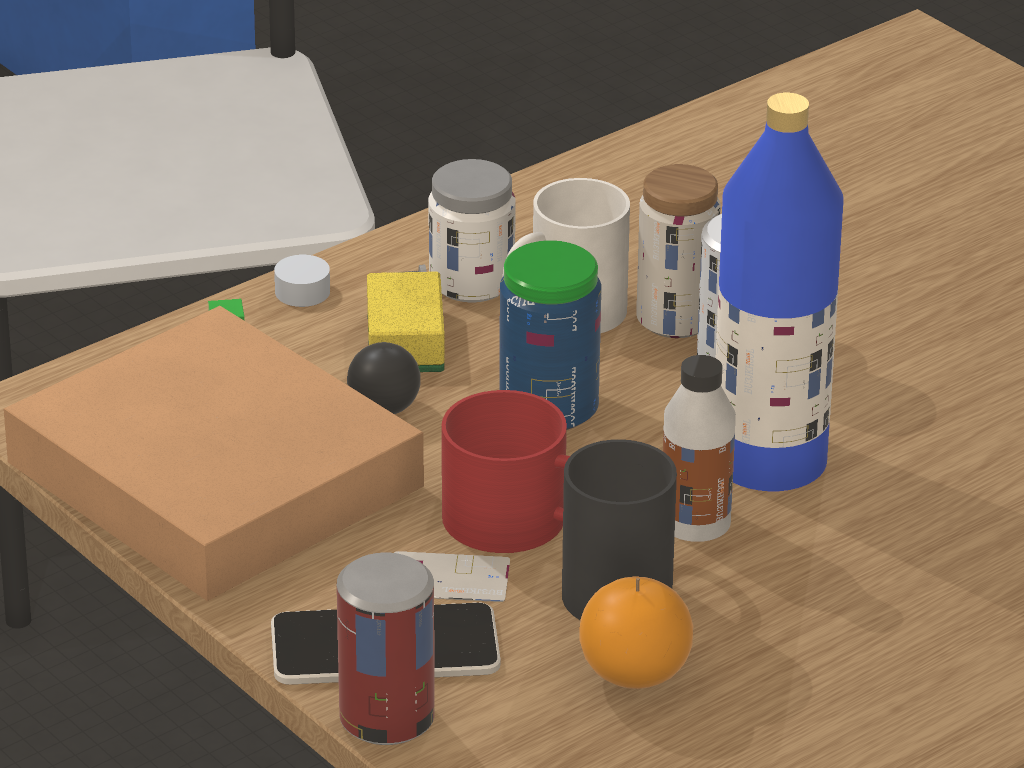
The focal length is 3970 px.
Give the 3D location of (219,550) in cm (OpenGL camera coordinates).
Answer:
(-21.0, -12.0, -285.2)

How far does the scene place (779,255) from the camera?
9.412 ft

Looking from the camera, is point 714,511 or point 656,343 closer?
point 714,511

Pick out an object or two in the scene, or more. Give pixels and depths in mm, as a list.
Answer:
- jar [552, 326]: 2988 mm
- bottle [701, 450]: 2886 mm

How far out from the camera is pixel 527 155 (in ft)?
17.081

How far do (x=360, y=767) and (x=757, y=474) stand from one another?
0.430m

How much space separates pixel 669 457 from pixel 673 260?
320 mm

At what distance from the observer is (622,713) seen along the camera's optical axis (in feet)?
9.067

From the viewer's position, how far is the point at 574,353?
300.7 cm

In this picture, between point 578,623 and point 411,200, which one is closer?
point 578,623

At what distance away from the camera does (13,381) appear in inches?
122.09

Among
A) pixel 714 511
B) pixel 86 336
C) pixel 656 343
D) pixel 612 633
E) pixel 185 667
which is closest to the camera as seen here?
pixel 612 633

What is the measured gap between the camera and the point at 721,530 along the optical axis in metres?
2.935

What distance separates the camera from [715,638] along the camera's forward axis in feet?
9.302

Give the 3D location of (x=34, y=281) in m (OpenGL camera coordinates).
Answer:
(-0.494, 0.106, -4.109)

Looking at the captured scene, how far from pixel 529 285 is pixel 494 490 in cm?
17.8

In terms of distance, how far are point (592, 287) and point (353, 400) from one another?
199mm

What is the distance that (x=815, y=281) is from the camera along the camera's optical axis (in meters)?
2.889
